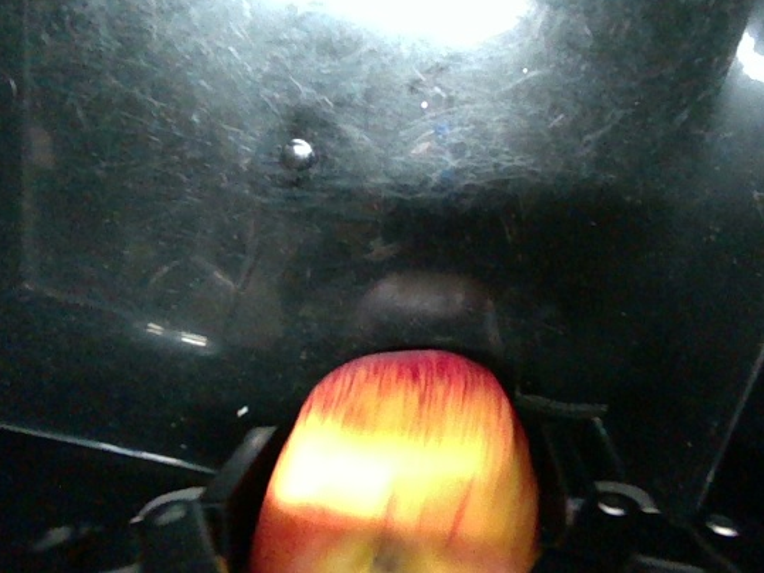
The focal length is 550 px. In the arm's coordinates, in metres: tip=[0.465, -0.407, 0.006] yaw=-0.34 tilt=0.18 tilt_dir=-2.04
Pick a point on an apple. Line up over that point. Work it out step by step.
Apple: at (403, 474)
Where the gripper would land: (416, 416)
Gap right in the picture ≈ 0.002 m
Gap up in the picture ≈ 0.021 m, ignoring height (the point only appears below the landing spot because of the viewpoint)
Picture right, in the arm's axes = (cos(yaw), sin(yaw)) = (cos(-0.34), sin(-0.34)) = (0.943, -0.333)
Picture up, in the arm's axes = (-sin(yaw), cos(yaw)) = (0.333, 0.943)
Move = gap right × picture right + gap up × picture up = 0.002 × (0.943, -0.333) + 0.021 × (0.333, 0.943) = (0.009, 0.019) m
Target = tip + move = (0.465, -0.407) + (0.009, 0.019) = (0.474, -0.388) m
Length of the move = √(0.009² + 0.019²) = 0.021 m
Lined up already (within 0.02 m)? 0.021 ≥ 0.02, so no
